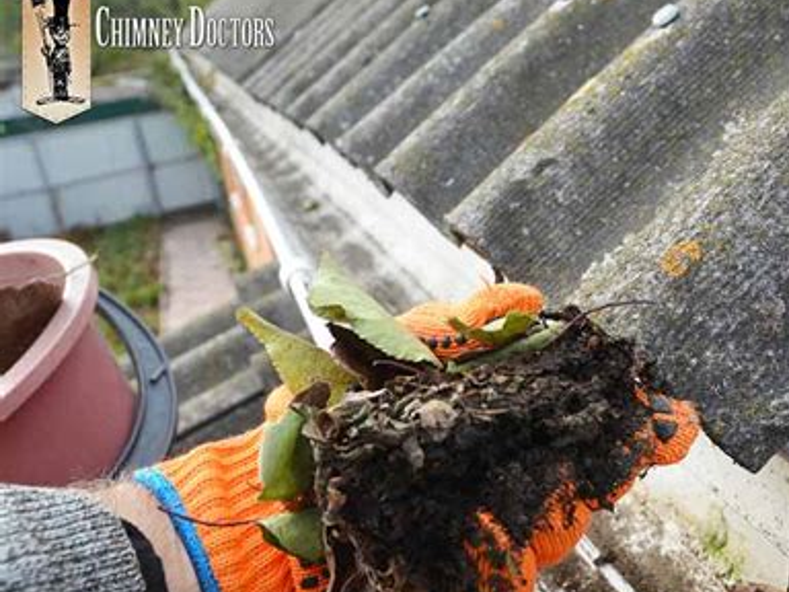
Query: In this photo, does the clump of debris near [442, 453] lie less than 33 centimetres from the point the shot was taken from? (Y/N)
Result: N
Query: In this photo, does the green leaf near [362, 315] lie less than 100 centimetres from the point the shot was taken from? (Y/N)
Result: Y
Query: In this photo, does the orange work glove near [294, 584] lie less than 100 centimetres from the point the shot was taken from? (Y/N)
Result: Y
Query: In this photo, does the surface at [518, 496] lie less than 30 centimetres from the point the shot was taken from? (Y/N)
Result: N
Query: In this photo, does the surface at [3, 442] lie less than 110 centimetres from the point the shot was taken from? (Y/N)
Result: Y
